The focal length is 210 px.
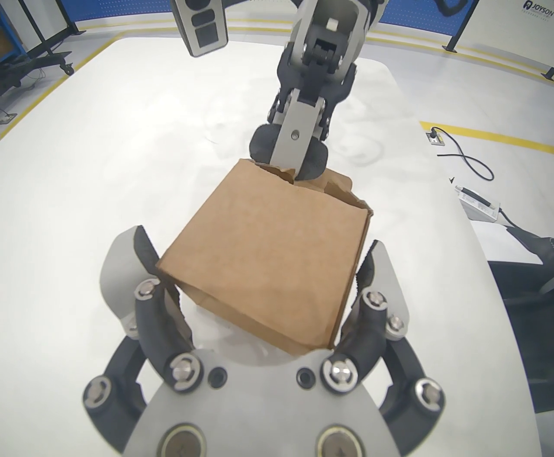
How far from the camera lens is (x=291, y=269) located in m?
0.091

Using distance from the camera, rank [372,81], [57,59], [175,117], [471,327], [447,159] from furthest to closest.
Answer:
[57,59], [447,159], [372,81], [175,117], [471,327]

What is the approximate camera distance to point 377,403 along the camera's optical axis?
0.131m

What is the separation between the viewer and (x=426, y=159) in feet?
0.875

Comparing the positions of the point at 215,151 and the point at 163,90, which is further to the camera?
the point at 163,90

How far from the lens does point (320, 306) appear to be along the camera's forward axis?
0.275 ft

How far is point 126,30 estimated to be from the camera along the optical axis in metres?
2.196

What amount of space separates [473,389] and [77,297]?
310 millimetres

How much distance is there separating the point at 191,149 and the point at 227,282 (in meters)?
0.216

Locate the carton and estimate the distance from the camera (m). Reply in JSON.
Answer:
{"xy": [268, 247], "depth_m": 0.097}

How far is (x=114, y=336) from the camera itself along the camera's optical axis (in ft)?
0.472

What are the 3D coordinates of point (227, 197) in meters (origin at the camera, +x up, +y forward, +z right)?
(0.019, 0.114, -0.020)

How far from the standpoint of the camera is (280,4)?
2003 mm

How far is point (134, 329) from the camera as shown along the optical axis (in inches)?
3.05

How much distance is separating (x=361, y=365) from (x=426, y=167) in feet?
0.957

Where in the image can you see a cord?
[469, 160]

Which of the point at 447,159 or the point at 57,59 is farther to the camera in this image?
the point at 57,59

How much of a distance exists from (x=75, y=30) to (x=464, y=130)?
13.690 ft

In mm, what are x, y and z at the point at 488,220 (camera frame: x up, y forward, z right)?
(56, 900, 1050)
